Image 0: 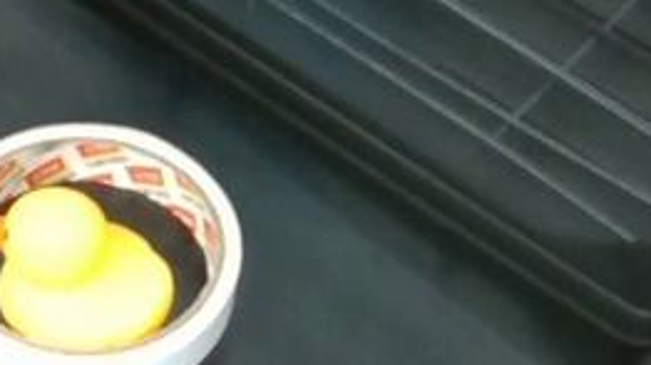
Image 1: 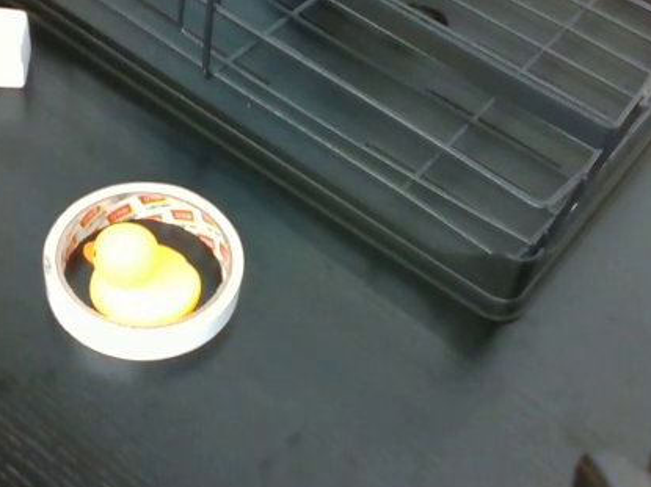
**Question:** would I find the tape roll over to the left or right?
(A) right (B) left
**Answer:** (B) left

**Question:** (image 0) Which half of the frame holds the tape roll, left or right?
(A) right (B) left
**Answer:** (B) left

